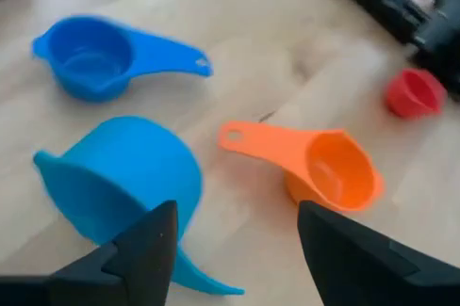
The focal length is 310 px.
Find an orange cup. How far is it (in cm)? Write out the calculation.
Pixel: (333, 175)
Edge pixels: (297, 203), (303, 131)
Size in pixels = sqrt((303 - 297)^2 + (203 - 131)^2) = 72 px
True size ≈ 5.9 cm
Depth = focal length * true size / size in pixels = 310 * 5.9 / 72 = 25.4 cm
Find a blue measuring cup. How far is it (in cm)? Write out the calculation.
Pixel: (96, 51)
Edge pixels: (109, 99), (132, 28)
Size in pixels = sqrt((132 - 109)^2 + (99 - 28)^2) = 75 px
True size ≈ 6.1 cm
Depth = focal length * true size / size in pixels = 310 * 6.1 / 75 = 25.2 cm
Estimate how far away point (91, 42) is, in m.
0.25
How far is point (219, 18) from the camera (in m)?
0.34
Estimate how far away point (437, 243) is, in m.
0.30
